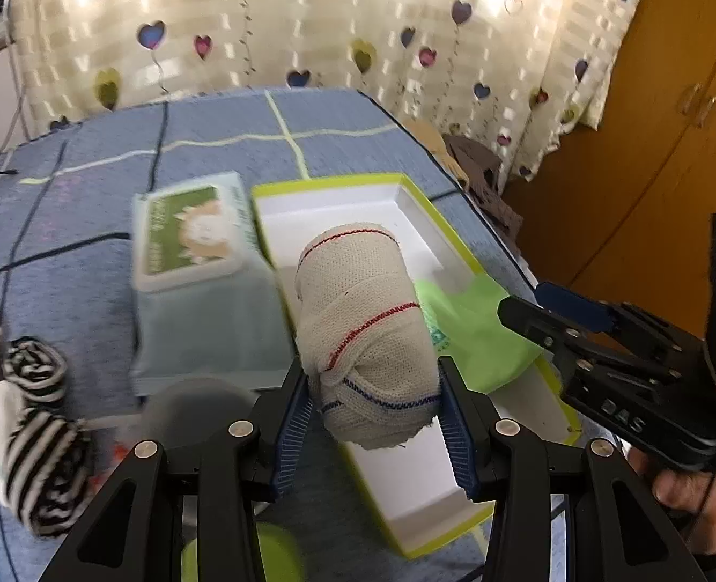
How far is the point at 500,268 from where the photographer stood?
295 millimetres

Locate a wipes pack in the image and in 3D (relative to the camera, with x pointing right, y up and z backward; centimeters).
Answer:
[193, 232], at (-9.3, 3.2, -16.8)

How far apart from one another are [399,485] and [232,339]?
12.8cm

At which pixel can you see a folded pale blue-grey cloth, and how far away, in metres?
(212, 334), 0.153 metres

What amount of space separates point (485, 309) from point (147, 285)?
8.99 inches

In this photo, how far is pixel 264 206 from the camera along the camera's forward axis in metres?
0.269

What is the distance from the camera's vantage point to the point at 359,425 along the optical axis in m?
0.100

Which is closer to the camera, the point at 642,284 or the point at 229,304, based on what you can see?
the point at 229,304

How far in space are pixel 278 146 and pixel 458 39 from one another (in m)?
0.565

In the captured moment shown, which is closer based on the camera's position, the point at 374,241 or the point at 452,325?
the point at 374,241

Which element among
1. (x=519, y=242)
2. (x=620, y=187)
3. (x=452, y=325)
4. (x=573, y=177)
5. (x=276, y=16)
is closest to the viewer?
(x=452, y=325)

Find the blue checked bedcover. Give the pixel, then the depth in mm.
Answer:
(104, 178), 274 mm

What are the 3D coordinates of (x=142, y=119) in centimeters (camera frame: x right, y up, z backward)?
(-31.5, 24.4, -35.4)

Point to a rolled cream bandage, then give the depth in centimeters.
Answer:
(367, 334), 10.0 centimeters

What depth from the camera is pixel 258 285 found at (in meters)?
0.165

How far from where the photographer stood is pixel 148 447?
65 millimetres

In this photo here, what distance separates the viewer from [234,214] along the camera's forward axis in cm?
18.8

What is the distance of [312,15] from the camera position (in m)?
0.415

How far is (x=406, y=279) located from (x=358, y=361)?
3.9 centimetres

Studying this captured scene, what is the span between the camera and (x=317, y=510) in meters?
0.156

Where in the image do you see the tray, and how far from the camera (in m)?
[319,211], 0.297 m

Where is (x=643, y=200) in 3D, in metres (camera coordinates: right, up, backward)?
(0.737, 0.227, -0.588)
